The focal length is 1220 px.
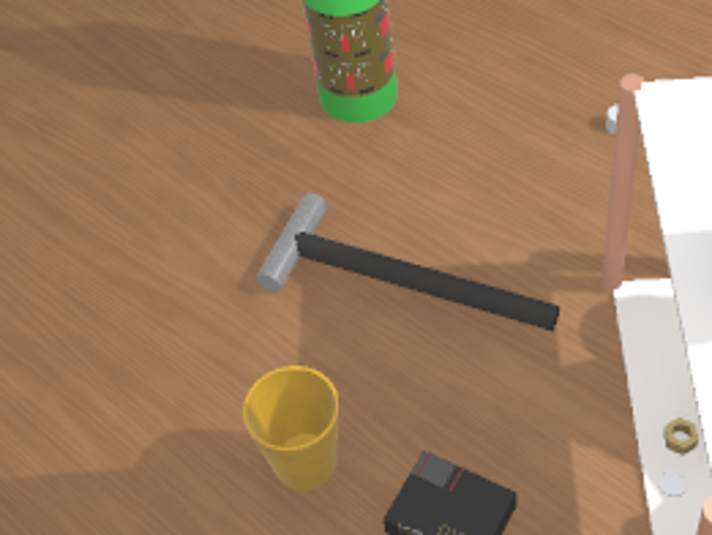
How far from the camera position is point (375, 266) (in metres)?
1.182

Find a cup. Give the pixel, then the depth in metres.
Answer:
(293, 421), 1.086 metres

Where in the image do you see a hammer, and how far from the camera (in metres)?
(391, 271), 1.177 metres

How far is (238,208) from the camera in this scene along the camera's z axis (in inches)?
50.18

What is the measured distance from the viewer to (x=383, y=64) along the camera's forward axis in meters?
1.282

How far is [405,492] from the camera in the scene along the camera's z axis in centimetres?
103.1

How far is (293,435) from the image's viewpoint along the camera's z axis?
1099mm

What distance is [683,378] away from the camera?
109.6cm

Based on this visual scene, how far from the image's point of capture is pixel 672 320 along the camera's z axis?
1.133 m

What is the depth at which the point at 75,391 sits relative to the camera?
1157mm
